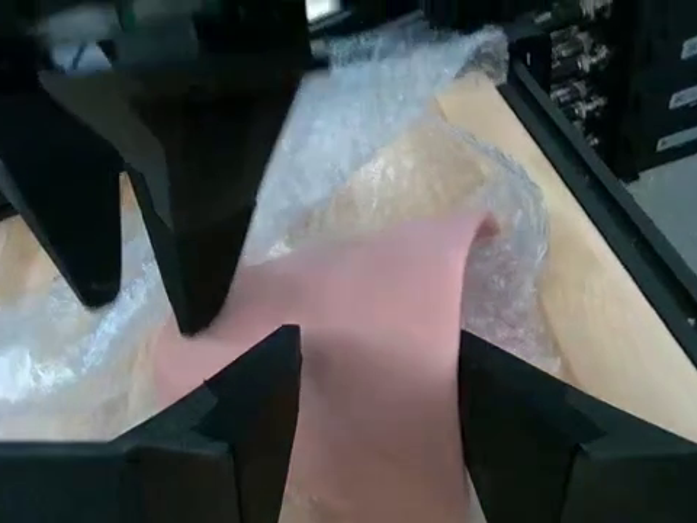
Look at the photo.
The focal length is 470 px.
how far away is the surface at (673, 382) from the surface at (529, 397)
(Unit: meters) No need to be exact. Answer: about 0.13 meters
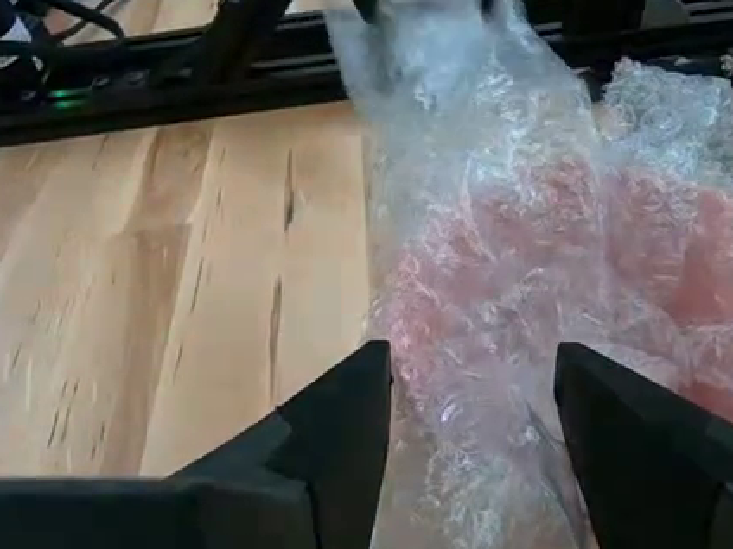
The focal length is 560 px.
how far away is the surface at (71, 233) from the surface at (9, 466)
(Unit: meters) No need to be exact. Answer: about 0.12 meters
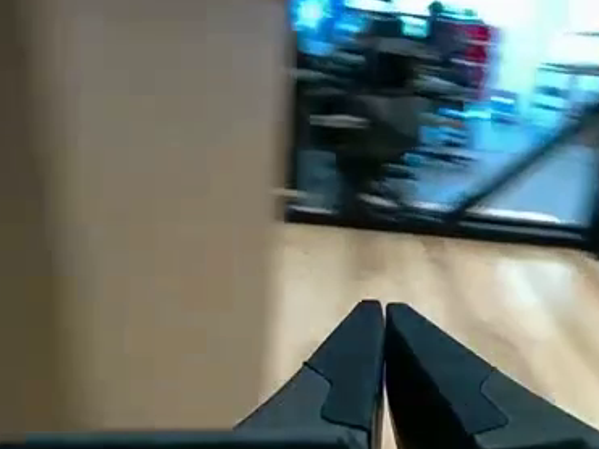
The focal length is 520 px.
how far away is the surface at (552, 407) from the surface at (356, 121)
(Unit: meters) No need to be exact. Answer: about 0.53 meters
